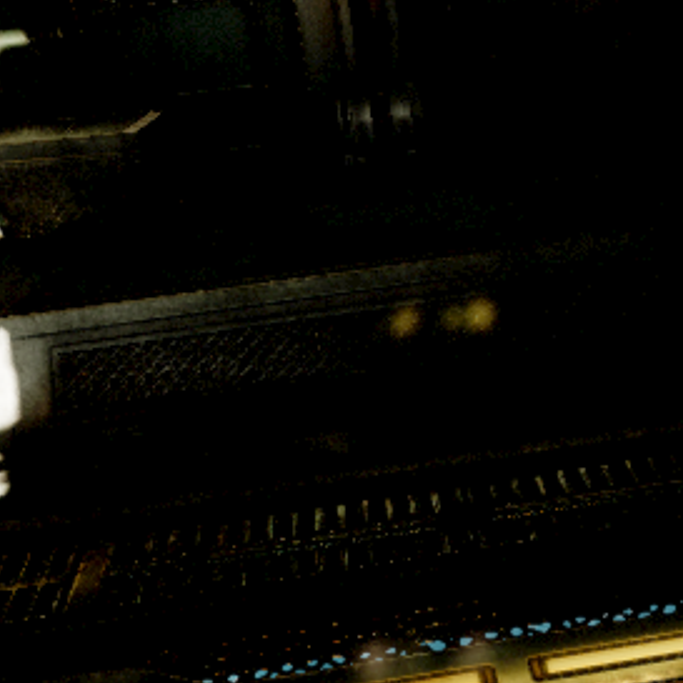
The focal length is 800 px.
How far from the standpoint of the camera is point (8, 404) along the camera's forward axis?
11.1 feet

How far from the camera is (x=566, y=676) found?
189 cm

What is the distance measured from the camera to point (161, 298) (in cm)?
348

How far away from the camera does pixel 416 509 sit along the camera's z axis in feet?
8.65
